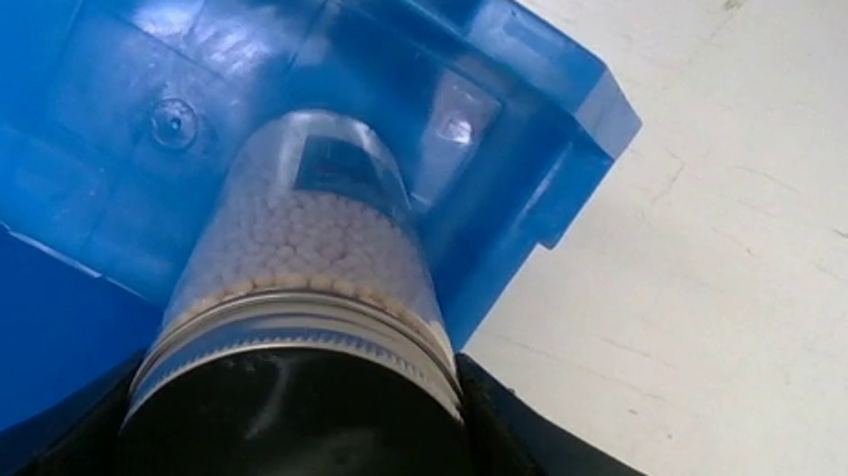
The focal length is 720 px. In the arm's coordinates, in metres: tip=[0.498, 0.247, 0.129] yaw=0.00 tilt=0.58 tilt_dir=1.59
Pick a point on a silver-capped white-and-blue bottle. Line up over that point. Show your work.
Silver-capped white-and-blue bottle: pixel (299, 248)
Where the gripper would land: (303, 365)
Error right in the image: about 0.000 m
Error up in the image: about 0.029 m
Image right, in the arm's axes = (cos(yaw), sin(yaw)) = (cos(0.00), sin(0.00)) = (1.000, 0.000)
Image up, in the arm's axes = (-sin(yaw), cos(yaw)) = (0.000, 1.000)
Move = error right * image right + error up * image up = 0.000 * (1.000, 0.000) + 0.029 * (0.000, 1.000) = (0.000, 0.029) m
New position = tip + move = (0.498, 0.247) + (0.000, 0.029) = (0.498, 0.276) m
Distance to move = sqrt(0.000^2 + 0.029^2) = 0.029 m
Lined up before moving (within 0.02 m)? 0.029 >= 0.02, so no
